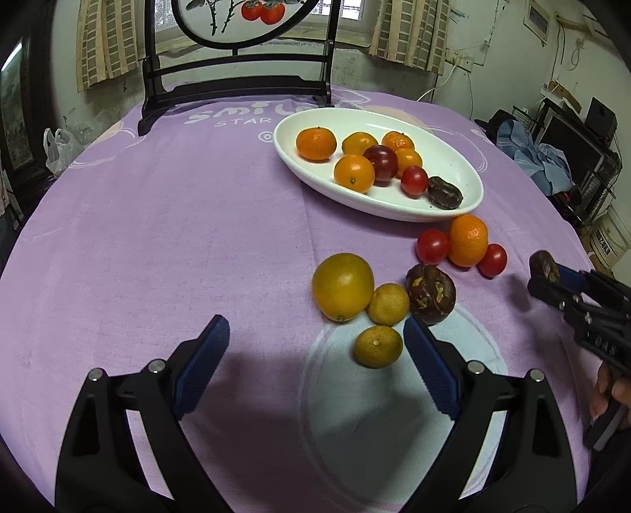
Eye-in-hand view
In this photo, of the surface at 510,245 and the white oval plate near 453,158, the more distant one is the white oval plate near 453,158.
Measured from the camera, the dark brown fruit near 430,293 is 137mm away.
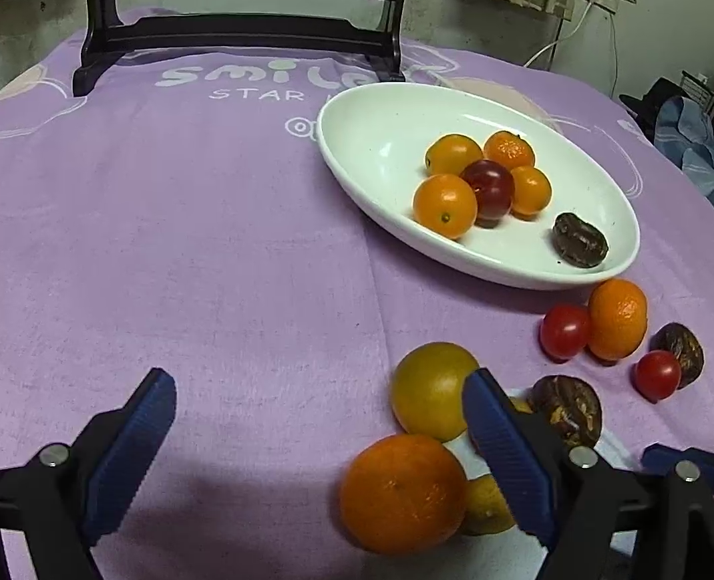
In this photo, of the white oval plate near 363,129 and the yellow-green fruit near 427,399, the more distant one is the white oval plate.
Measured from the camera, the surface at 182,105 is 305mm away.
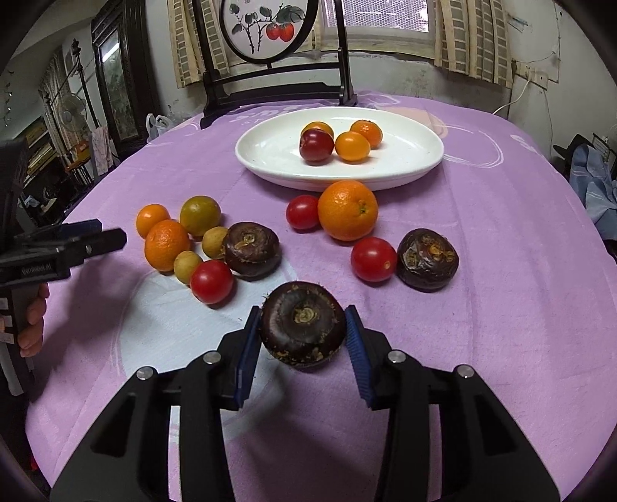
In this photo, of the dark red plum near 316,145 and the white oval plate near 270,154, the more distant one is the white oval plate.
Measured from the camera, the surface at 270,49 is 368mm away.
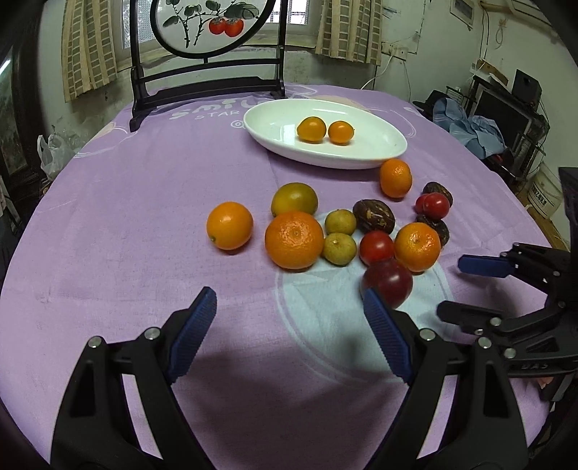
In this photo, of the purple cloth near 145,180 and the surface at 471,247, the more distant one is the purple cloth near 145,180.
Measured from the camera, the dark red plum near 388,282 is 132mm away.
